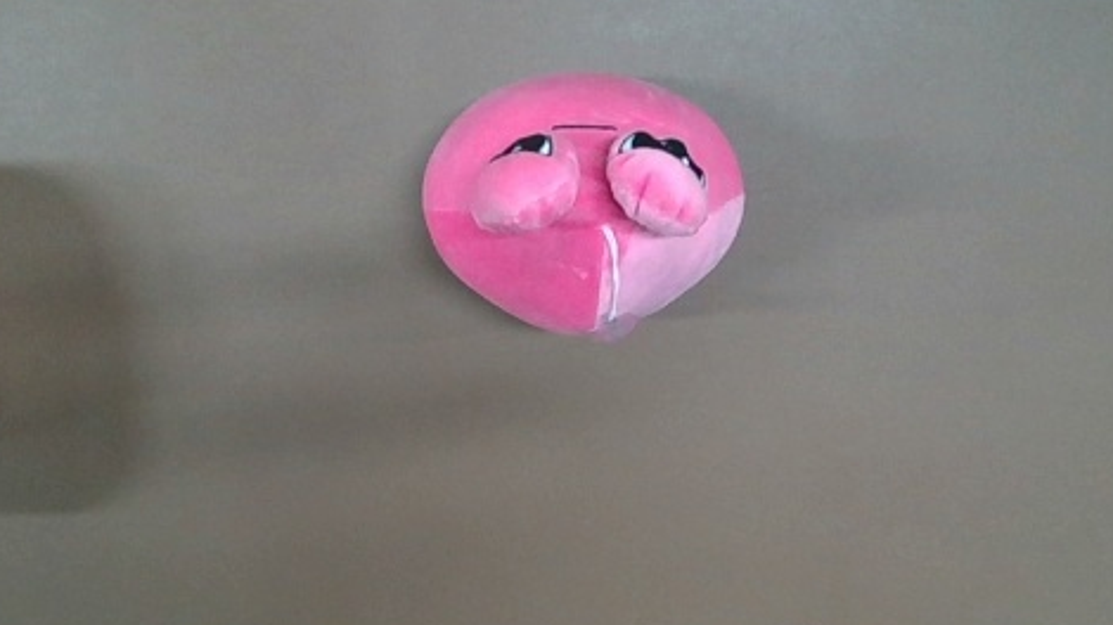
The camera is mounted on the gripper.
Find the true width of the toy seen at (586, 195).
15.8cm.
